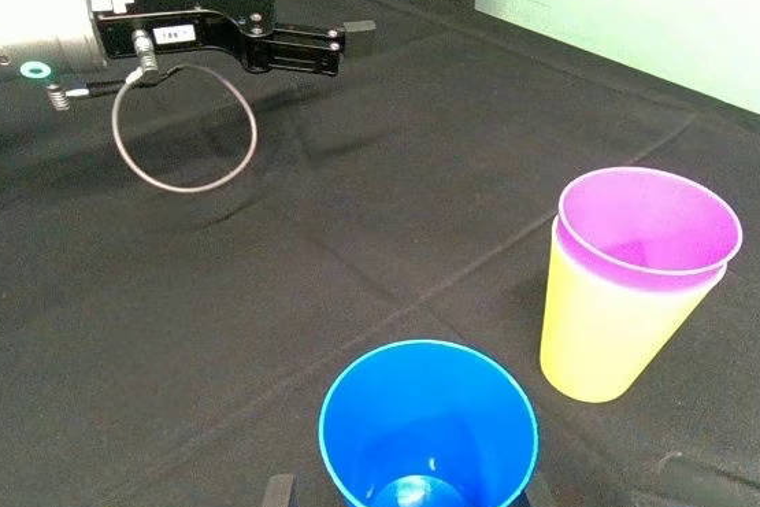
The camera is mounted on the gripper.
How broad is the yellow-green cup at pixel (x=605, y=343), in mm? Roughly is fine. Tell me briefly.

That'd be about 63 millimetres.

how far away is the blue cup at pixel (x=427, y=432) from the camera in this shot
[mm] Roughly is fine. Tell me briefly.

That's 207 millimetres.

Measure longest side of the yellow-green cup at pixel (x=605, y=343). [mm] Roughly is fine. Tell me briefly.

It comes to about 98 millimetres.

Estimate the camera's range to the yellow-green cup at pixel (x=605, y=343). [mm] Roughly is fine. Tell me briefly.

About 215 millimetres from the camera.

